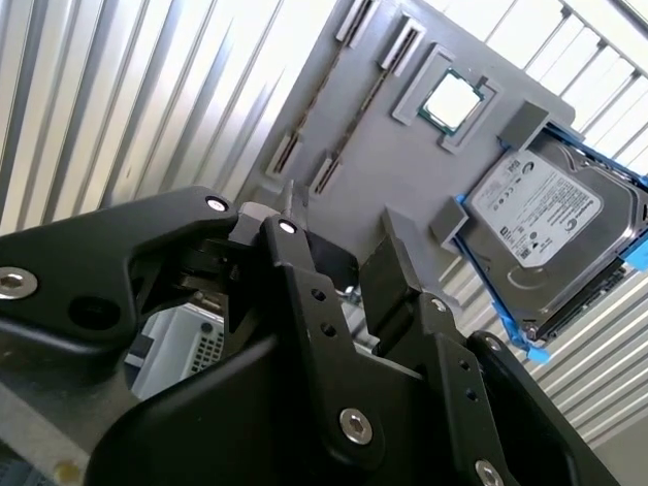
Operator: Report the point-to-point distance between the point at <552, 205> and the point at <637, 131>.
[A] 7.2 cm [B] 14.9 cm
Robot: B
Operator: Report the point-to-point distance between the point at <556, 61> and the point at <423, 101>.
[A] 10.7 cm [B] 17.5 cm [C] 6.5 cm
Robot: A
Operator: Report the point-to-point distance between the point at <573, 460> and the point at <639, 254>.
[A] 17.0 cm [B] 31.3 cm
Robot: A
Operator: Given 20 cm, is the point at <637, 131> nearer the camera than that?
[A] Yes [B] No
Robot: B
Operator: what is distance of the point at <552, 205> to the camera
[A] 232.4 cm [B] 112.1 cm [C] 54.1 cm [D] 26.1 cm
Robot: D
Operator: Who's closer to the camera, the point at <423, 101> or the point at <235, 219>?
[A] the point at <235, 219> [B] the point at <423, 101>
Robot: A
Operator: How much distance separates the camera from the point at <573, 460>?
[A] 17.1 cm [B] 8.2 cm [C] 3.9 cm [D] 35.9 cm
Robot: B
